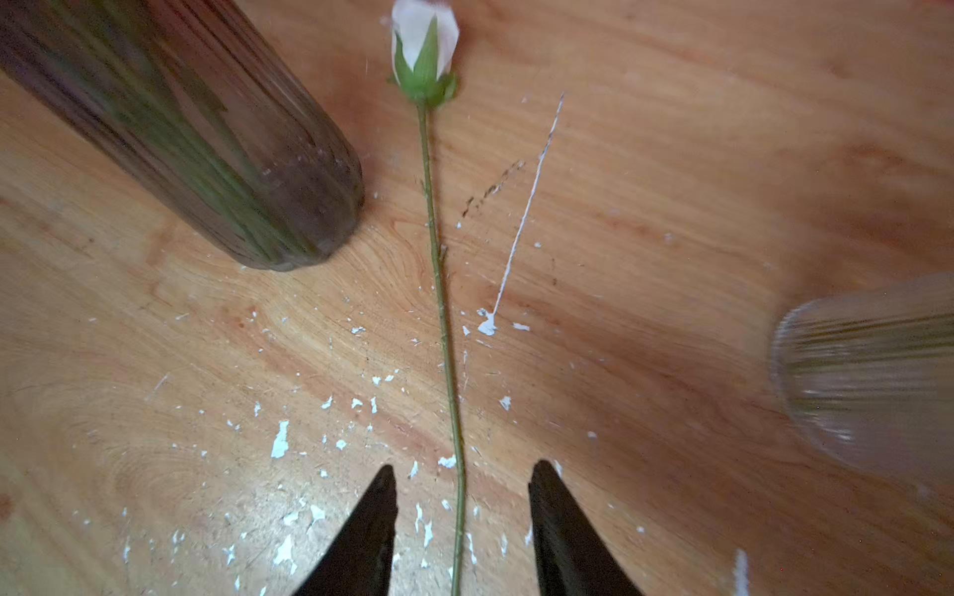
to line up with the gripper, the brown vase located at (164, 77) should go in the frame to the right.
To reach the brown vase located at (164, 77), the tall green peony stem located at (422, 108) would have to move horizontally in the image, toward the left.
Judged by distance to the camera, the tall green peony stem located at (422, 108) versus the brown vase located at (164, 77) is farther.
